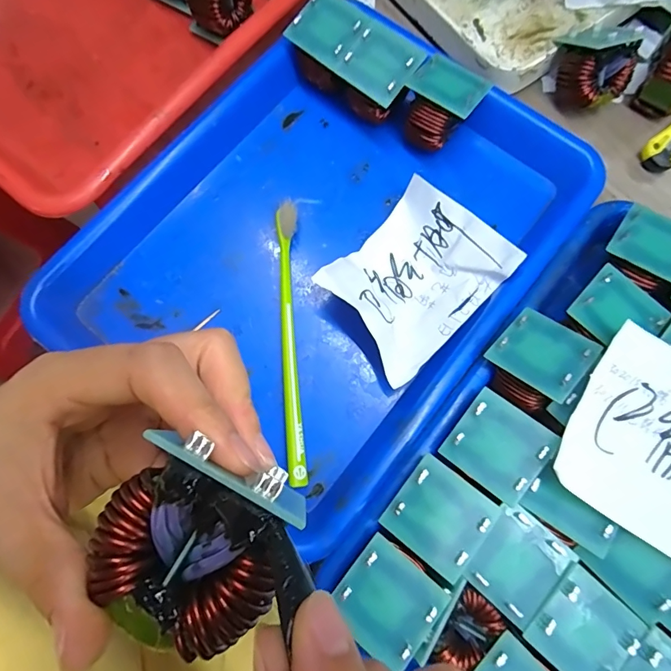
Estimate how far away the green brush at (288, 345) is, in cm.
28.6
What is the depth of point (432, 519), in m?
0.218
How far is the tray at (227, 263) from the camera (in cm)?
30.0
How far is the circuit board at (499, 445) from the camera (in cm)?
23.0
